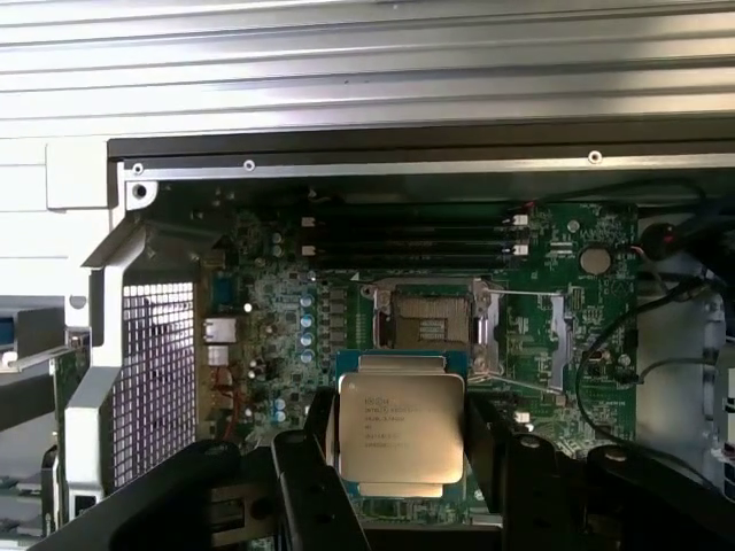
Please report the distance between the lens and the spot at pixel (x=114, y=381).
Maybe 208 mm.
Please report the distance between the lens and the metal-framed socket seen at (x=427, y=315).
Maybe 325 mm.
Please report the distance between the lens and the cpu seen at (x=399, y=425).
Maybe 134 mm.
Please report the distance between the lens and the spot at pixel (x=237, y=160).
Maybe 189 mm.
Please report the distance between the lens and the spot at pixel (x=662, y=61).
Maybe 328 mm.
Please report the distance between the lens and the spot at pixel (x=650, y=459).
Maybe 94 mm.
